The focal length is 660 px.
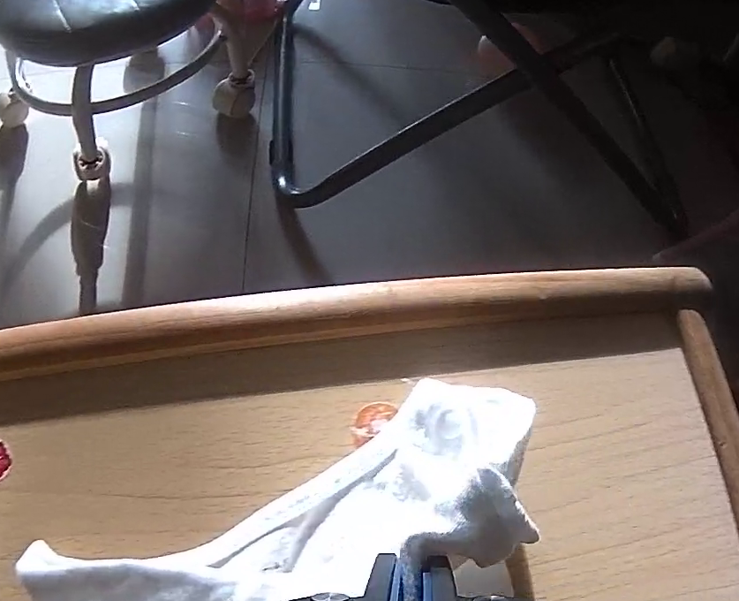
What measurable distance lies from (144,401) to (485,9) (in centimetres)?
45.3

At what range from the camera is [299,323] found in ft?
0.738

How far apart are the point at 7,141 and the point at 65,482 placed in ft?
2.788

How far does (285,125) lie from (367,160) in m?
0.211

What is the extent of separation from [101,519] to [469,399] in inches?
4.87

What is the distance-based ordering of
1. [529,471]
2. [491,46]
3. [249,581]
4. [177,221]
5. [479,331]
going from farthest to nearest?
[491,46]
[177,221]
[479,331]
[529,471]
[249,581]

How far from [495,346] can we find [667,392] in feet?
0.233

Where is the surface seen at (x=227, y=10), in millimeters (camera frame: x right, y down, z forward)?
(-181, -370, 769)

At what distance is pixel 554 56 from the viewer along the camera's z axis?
0.604m

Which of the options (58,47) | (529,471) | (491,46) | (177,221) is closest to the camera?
(529,471)

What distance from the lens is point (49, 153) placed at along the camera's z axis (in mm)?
852

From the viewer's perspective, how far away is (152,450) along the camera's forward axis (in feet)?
0.671

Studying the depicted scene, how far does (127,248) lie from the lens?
77.9cm

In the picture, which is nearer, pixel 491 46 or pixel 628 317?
pixel 628 317

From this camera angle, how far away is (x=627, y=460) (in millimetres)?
220

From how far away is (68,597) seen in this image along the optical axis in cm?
15.7

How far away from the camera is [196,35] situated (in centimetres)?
99.0

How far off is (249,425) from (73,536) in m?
0.069

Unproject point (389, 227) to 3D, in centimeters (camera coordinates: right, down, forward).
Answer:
(2.4, -9.1, 82.8)

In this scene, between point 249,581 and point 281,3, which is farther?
point 281,3

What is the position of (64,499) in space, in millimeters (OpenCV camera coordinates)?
(-101, 61, 193)

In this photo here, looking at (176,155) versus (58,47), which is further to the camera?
(176,155)

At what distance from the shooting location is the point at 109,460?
0.201m
